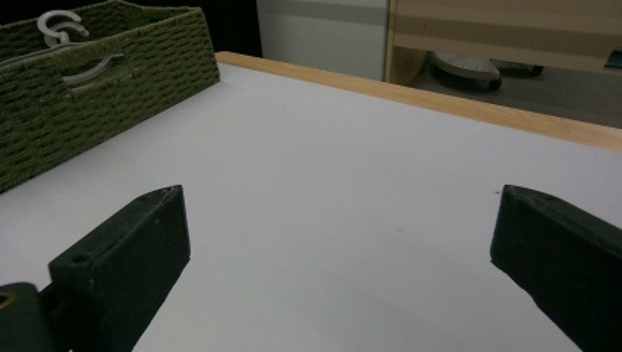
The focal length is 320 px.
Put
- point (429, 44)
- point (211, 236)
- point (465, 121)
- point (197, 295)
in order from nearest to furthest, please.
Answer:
point (197, 295)
point (211, 236)
point (465, 121)
point (429, 44)

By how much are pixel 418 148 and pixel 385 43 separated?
125.0 cm

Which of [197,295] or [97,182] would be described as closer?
[197,295]

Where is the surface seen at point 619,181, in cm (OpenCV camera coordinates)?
(30.2, 0.5, 31.0)

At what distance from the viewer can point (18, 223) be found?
12.83 inches

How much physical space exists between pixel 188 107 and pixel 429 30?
3.991 ft

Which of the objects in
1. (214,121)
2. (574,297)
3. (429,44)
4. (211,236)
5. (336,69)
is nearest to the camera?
(574,297)

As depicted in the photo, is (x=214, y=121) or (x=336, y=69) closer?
(x=214, y=121)

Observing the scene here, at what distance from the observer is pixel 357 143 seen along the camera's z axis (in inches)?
15.51

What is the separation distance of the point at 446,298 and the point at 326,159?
195mm

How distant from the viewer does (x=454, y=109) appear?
1.501 feet

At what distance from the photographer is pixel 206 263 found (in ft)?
0.897

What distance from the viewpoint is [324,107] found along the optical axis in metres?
0.467

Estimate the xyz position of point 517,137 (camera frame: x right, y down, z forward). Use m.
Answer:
(0.246, -0.046, 0.377)

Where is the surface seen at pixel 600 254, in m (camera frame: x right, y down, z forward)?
(0.057, 0.016, 0.063)

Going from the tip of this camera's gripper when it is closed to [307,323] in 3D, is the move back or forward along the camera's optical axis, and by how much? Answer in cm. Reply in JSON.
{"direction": "forward", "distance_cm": 11.5}

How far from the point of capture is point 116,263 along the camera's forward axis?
6.2 centimetres

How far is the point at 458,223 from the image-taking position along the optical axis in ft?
0.936

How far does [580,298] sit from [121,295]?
9.6 cm

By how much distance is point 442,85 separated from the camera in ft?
5.841

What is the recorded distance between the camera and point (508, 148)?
36.2cm

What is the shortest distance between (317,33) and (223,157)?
1.416m

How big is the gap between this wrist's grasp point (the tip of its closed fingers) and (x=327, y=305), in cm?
15.3

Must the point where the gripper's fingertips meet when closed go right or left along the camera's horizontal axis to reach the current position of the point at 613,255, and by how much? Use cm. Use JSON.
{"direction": "right", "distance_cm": 4.9}

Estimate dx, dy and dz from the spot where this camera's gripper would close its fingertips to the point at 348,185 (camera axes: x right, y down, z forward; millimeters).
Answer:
(31, 4, 223)

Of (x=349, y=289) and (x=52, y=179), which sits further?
(x=52, y=179)

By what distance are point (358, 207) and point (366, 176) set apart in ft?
0.156
